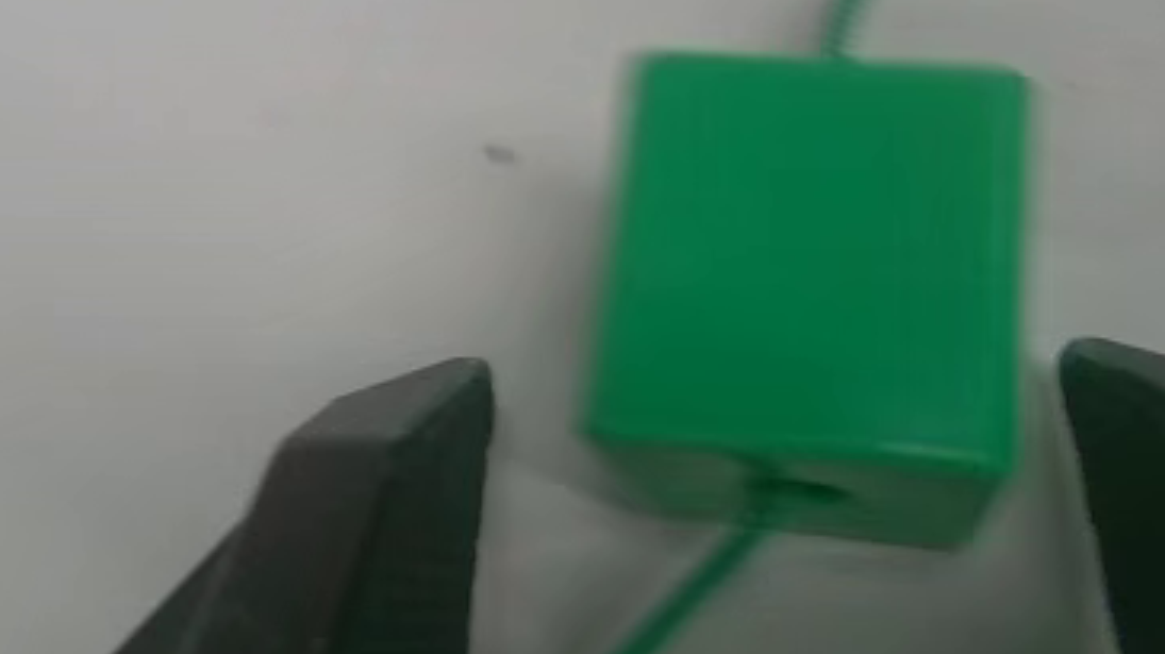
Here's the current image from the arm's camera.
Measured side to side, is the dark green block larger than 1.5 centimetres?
yes
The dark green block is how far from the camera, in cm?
around 8.5 centimetres
